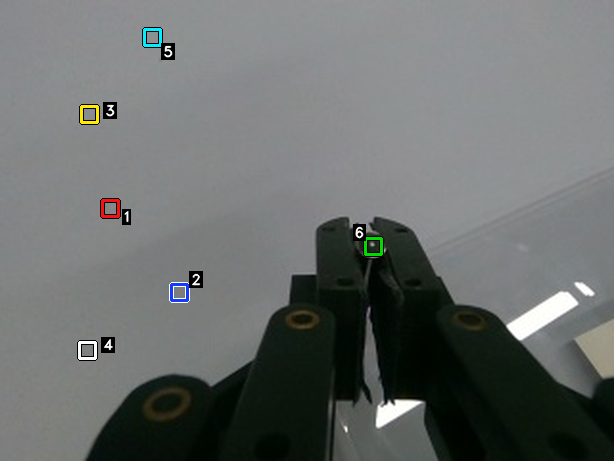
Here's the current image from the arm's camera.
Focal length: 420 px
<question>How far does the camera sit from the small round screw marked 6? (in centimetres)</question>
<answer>9.3 centimeters</answer>
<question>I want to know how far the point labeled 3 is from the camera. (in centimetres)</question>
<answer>17.5 centimeters</answer>
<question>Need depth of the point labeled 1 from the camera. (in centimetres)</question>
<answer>15.8 centimeters</answer>
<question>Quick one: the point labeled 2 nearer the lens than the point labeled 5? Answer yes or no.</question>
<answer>yes</answer>
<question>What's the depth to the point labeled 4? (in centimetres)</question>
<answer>13.7 centimeters</answer>
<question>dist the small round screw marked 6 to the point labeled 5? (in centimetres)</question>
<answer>16.1 centimeters</answer>
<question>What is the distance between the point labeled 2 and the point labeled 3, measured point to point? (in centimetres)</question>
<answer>8.9 centimeters</answer>
